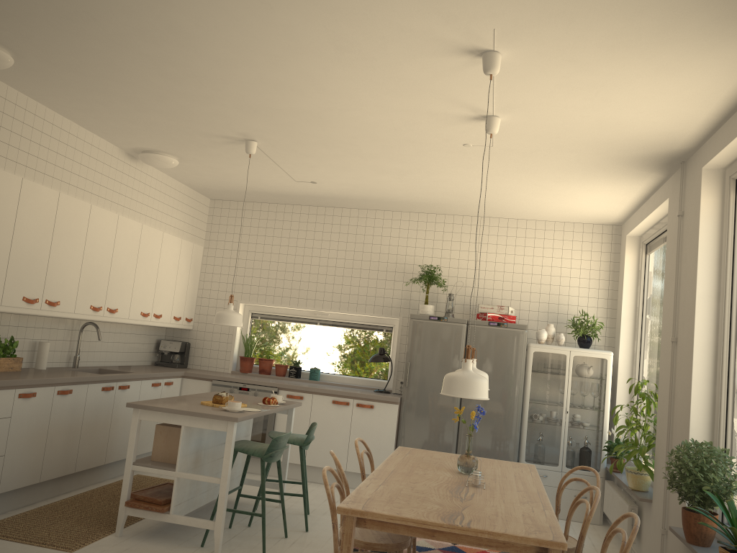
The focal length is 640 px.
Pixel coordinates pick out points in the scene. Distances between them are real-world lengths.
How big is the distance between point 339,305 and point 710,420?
4.00 m

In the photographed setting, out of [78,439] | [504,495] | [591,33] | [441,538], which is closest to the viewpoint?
[441,538]

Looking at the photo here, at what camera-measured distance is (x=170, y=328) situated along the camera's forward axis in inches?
290

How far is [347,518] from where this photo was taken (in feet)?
8.61

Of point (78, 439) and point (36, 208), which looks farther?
point (78, 439)

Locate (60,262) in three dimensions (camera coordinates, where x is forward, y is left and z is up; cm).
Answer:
(501, 241, 7)

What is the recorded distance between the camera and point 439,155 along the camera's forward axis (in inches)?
193

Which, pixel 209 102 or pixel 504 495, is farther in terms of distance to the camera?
pixel 209 102

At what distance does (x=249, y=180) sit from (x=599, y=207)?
3370 mm

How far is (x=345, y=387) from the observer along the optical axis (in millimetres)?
6896

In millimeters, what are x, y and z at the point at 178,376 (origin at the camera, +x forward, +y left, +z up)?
(6600, 1969, -1087)

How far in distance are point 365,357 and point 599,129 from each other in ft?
12.7

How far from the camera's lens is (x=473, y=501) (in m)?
2.91

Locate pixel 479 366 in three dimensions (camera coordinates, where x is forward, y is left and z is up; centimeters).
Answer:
(615, -107, -91)

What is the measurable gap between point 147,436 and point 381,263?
294 cm

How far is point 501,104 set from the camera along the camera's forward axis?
12.4 feet

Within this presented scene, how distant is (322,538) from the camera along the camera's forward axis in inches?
181

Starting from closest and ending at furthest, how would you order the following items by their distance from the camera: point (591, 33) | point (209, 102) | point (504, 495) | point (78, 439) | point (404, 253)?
point (591, 33) < point (504, 495) < point (209, 102) < point (78, 439) < point (404, 253)

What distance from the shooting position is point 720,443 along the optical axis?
3.76 metres

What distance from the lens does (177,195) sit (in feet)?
22.1

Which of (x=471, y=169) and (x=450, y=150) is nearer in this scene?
(x=450, y=150)

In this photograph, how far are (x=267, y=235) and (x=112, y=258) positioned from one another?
6.53ft

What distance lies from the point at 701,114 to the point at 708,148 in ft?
1.42
